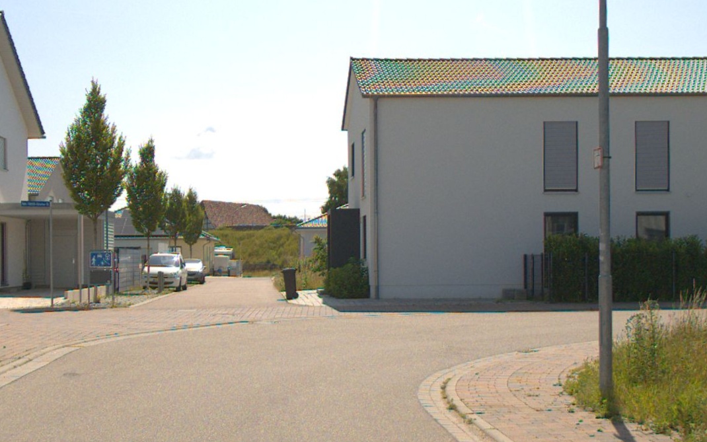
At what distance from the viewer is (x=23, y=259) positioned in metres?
40.5

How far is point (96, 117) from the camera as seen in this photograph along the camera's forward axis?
32.1 m

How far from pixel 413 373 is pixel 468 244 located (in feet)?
61.2

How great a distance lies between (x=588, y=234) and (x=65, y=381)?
23420 mm

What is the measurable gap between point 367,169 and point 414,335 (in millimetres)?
13000

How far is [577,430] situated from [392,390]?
11.5 feet

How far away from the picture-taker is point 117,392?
11912 mm

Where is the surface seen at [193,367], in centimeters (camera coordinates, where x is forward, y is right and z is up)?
(1498, -227, -197)

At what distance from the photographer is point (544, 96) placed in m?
33.7

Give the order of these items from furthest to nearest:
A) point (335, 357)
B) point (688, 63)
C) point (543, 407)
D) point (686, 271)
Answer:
1. point (688, 63)
2. point (686, 271)
3. point (335, 357)
4. point (543, 407)

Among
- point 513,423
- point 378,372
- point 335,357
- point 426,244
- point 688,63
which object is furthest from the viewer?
point 688,63

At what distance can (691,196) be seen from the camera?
3394 centimetres

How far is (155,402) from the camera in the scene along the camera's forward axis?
11.2 m

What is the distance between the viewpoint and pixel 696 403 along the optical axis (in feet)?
32.2

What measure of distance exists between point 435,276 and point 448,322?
8.51 metres

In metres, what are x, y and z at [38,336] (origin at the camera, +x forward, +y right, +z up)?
(19.33, -5.81, -2.03)

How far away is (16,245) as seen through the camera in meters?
39.2

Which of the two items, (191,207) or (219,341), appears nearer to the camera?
(219,341)

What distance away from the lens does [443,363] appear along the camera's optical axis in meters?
16.5

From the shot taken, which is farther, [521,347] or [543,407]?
[521,347]

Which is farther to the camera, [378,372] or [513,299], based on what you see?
[513,299]

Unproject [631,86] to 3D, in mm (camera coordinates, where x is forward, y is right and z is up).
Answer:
(34444, 8742, 4030)

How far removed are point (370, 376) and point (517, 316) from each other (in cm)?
1264
